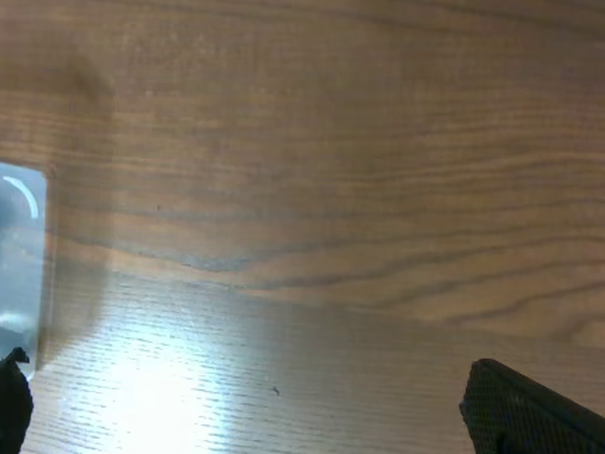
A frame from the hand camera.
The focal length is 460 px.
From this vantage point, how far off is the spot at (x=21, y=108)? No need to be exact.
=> About 0.31 m from the camera.
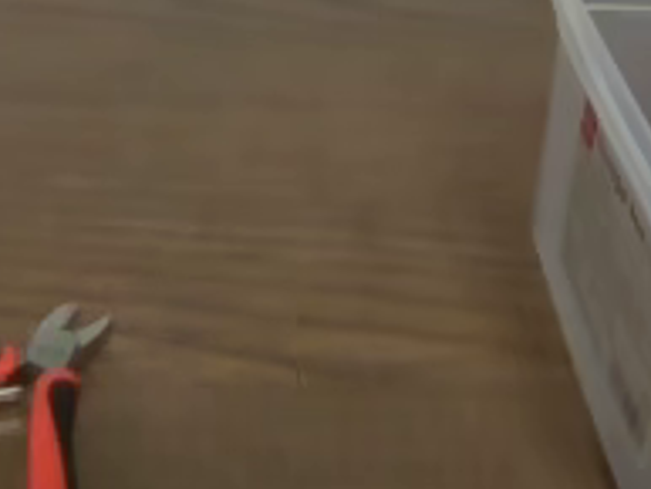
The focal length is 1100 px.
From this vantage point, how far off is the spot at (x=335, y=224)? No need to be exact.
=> About 0.38 m from the camera.
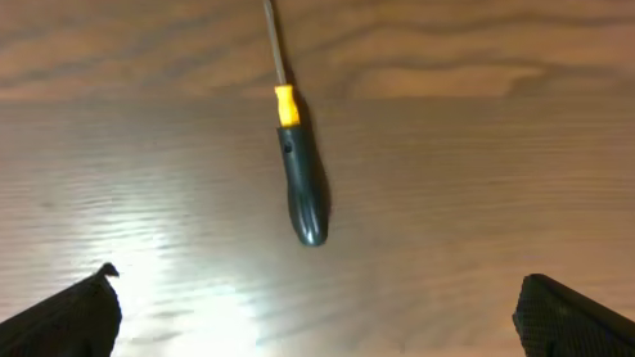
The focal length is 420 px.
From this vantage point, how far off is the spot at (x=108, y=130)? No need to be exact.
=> About 0.25 m from the camera.
